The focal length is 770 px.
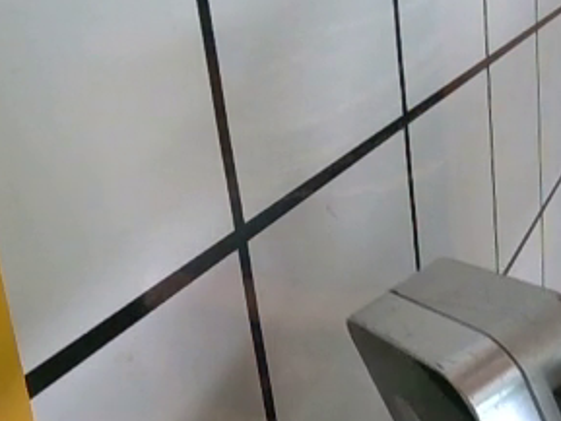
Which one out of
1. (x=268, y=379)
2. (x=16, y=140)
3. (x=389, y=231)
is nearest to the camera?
(x=16, y=140)

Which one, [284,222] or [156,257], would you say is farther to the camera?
[284,222]

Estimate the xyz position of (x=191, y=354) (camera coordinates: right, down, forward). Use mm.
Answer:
(-17, 27, 143)

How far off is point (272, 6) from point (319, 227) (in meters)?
0.054

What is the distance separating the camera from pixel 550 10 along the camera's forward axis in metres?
0.439

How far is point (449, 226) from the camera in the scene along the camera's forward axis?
28.5 centimetres

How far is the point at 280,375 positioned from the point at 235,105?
0.206ft

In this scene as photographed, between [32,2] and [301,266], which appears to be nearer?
[32,2]

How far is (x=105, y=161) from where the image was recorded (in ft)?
0.398

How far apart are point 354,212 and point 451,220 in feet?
0.294

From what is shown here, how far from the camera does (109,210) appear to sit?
122 millimetres

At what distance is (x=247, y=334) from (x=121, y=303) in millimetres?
42

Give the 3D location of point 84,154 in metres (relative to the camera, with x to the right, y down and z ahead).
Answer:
(-0.030, -0.009, 0.117)

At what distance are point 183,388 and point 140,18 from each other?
0.219 ft

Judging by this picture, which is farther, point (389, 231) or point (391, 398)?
point (389, 231)

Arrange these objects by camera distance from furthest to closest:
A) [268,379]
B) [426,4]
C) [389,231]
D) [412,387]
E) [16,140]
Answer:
[426,4], [389,231], [268,379], [412,387], [16,140]

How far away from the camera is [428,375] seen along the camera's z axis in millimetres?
118

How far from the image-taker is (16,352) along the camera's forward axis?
0.104 metres

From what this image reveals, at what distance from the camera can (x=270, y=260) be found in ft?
0.556

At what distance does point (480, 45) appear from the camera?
31.3cm

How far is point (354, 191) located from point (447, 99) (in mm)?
86

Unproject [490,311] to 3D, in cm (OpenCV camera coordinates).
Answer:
(3.2, 1.6, 12.0)

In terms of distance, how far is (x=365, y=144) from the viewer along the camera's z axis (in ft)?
0.703
